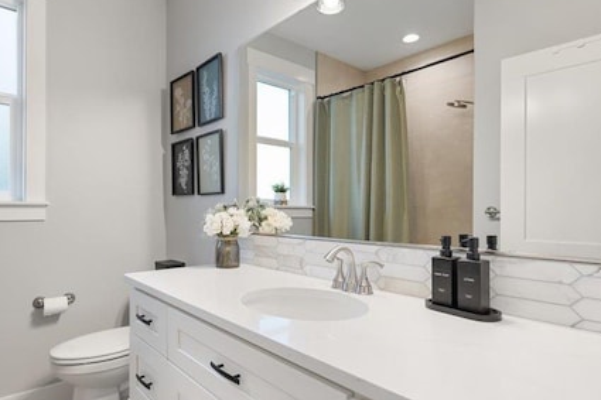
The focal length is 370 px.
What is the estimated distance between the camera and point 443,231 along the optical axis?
1125 millimetres

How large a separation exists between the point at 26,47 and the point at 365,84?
189 centimetres

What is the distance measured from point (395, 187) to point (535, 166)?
40 cm

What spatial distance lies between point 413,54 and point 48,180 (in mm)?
1973

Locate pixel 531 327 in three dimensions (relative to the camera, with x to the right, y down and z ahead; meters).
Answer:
(0.52, 0.29, 0.89)

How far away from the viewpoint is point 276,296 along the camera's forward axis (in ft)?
4.21

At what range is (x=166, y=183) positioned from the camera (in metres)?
2.45

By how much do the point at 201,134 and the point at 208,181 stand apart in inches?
11.8

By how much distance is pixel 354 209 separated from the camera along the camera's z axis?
54.8 inches

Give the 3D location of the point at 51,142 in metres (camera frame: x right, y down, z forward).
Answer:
(-1.45, -0.34, 1.98)

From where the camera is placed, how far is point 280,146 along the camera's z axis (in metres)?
1.68

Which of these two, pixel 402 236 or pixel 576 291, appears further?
pixel 402 236

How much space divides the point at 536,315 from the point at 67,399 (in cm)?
238

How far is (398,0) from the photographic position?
4.23ft

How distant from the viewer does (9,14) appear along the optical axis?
1957mm

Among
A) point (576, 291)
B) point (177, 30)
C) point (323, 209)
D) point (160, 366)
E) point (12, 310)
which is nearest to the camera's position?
point (576, 291)

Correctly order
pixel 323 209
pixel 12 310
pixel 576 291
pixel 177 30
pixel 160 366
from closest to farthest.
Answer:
pixel 576 291 < pixel 160 366 < pixel 323 209 < pixel 12 310 < pixel 177 30

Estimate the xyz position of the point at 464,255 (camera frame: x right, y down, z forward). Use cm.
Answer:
(45, 16, 107)

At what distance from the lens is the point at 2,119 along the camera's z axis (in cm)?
189

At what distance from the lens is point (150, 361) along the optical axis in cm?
123

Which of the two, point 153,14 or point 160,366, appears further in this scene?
point 153,14

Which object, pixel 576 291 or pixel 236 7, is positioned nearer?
pixel 576 291

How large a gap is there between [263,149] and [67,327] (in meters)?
1.57
